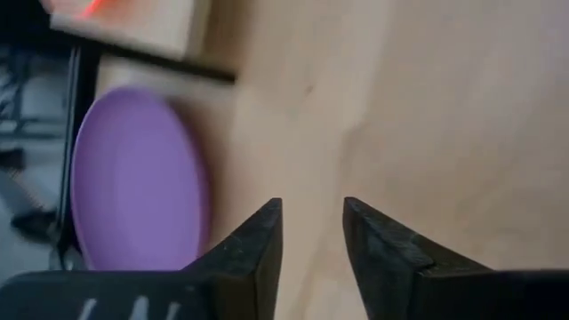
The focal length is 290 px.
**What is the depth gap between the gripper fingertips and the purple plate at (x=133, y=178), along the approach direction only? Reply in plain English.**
Depth-wise, along the approach, the purple plate at (x=133, y=178) lies in front of the fingers by 14.8cm.

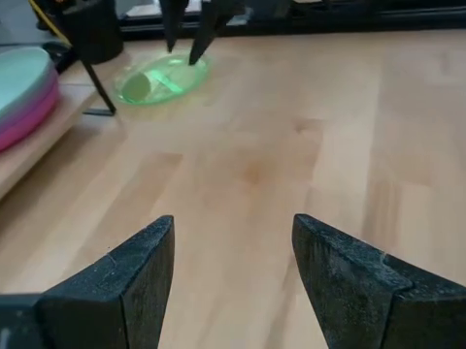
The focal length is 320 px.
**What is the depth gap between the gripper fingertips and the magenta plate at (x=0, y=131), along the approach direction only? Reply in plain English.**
Depth-wise, along the approach, the magenta plate at (x=0, y=131) lies in front of the fingers by 23.2cm.

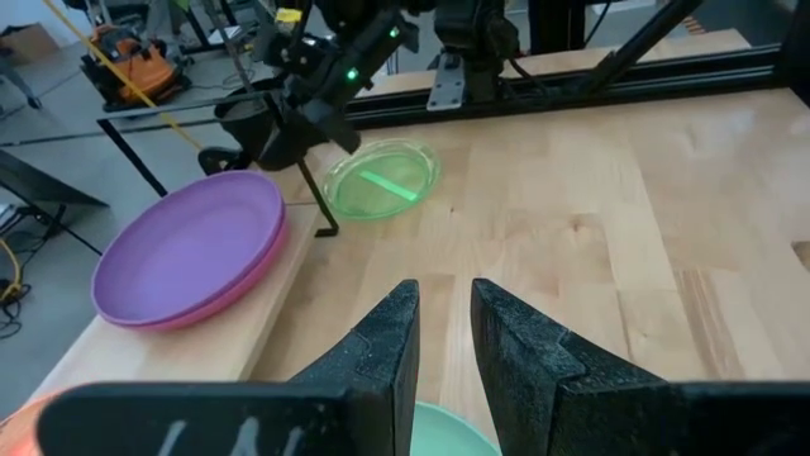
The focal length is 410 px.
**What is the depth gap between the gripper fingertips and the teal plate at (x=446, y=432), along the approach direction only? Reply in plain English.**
Depth-wise, along the approach, the teal plate at (x=446, y=432) lies in front of the fingers by 11.5cm.

